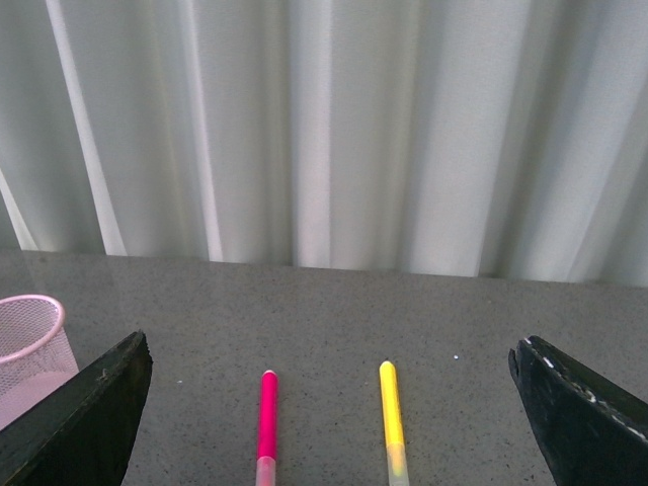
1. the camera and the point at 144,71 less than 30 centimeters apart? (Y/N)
N
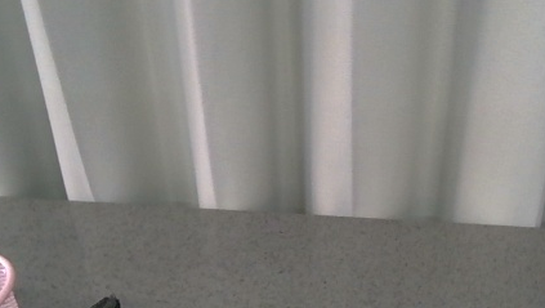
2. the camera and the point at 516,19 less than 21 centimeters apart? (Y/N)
N
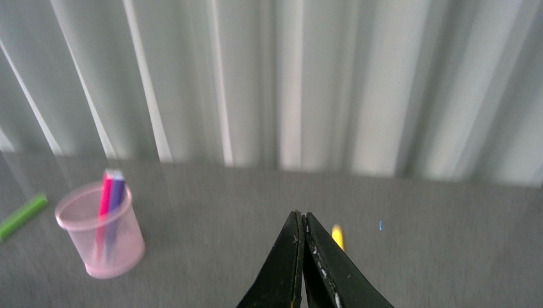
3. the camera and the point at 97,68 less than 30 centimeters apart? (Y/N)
N
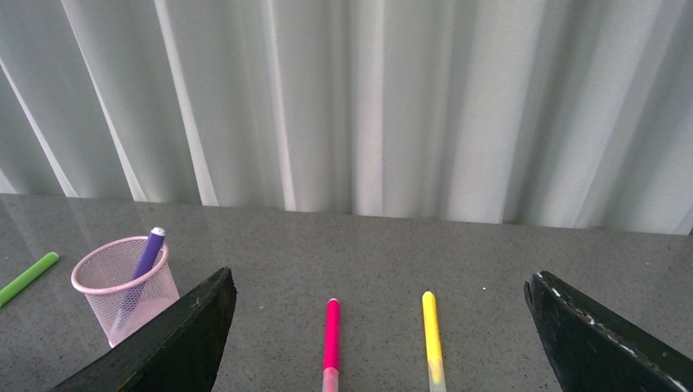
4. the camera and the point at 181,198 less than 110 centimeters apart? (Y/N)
Y
